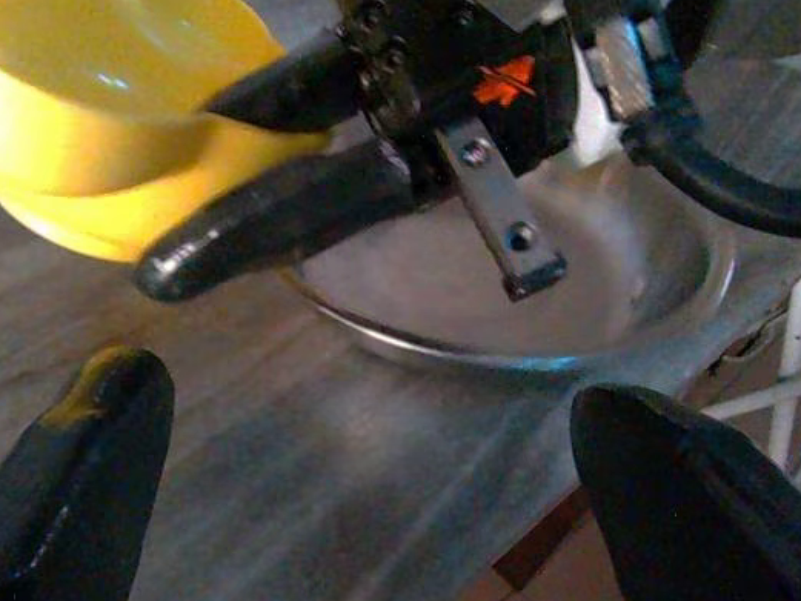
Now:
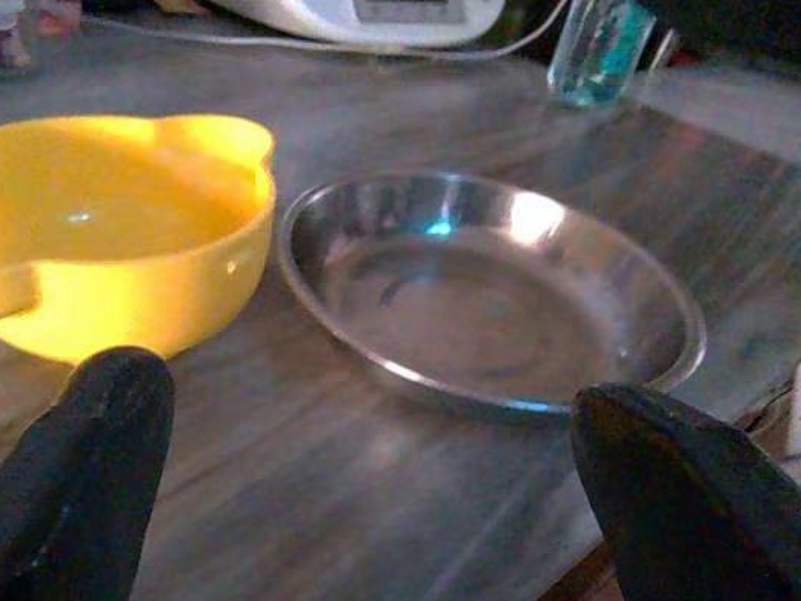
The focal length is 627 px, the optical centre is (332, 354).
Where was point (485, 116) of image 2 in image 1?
hidden
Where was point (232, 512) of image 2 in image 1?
[197, 466]
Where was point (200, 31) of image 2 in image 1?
out of view
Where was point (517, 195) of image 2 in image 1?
hidden
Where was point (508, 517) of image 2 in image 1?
[488, 458]
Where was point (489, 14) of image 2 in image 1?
out of view
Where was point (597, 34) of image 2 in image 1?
out of view
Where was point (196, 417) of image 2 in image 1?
hidden
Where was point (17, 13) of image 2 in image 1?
out of view
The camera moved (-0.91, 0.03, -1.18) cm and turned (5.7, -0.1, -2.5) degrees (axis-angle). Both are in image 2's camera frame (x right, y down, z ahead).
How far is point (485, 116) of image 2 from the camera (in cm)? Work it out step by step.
In image 1: hidden, so can't triangulate
Depth by eye ≈ 47.4 cm
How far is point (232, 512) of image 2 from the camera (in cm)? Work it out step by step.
In image 1: (197, 466)
Lens distortion: small
Without the rotation = (197, 466) rotated by (-5.7, 0.1, 2.5) degrees = (189, 525)
Disparity in x = 189 − 232 = -43 px
Pixels from centre = 189 − 332 = -143 px
Depth = (focal length × move right − pixels from centre × move ahead) ÷ disparity = (627 × (-0.91) − (-143) × (-1.18)) ÷ (-43) = (-570.57 − 168.74) ÷ (-43) = -739.31 ÷ (-43) = 17.2 cm
